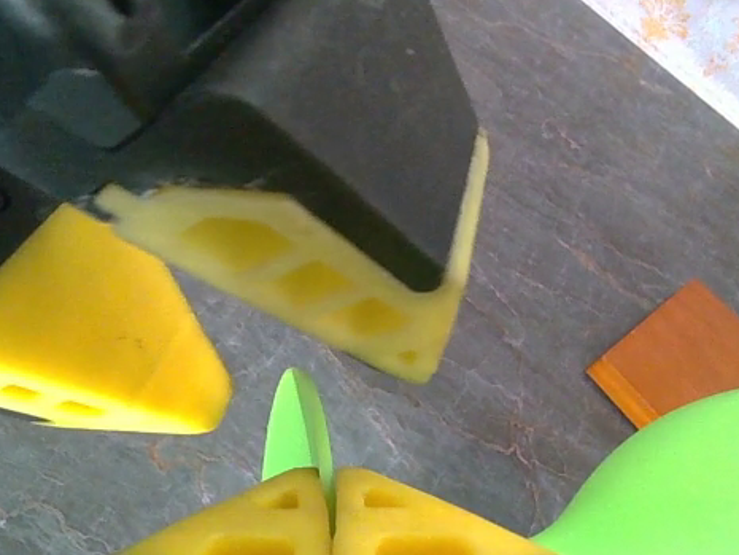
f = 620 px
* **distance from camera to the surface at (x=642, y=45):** 66 centimeters
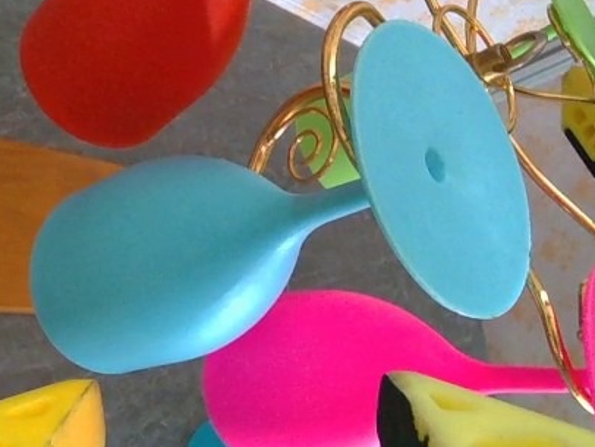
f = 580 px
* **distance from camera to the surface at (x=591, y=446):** 7 centimeters
